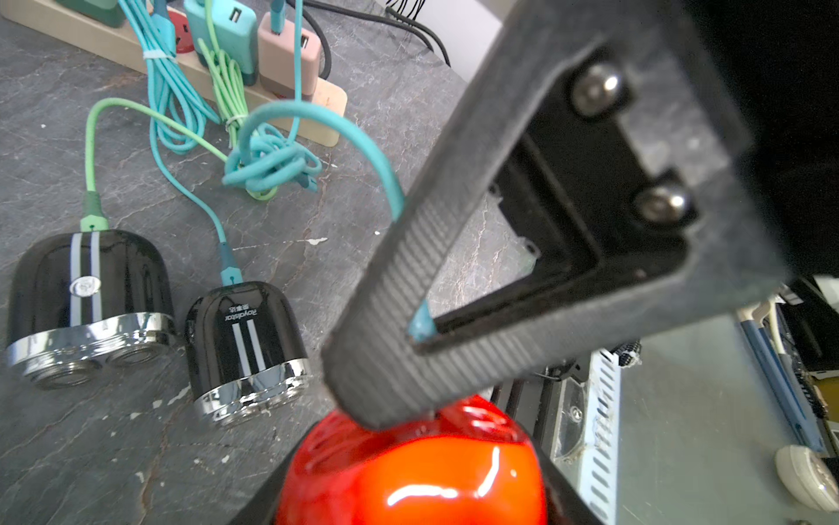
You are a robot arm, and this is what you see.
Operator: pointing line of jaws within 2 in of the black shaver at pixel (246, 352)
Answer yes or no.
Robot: no
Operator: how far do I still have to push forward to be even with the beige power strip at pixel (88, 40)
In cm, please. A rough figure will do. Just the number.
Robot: 21
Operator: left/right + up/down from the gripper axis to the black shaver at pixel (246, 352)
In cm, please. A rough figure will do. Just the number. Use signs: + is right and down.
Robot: -9, 2
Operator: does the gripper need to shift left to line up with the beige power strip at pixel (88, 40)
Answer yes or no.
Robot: yes
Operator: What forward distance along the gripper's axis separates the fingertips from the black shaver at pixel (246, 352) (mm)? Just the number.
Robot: 56
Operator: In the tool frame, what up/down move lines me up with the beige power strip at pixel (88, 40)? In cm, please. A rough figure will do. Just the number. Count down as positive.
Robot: -13
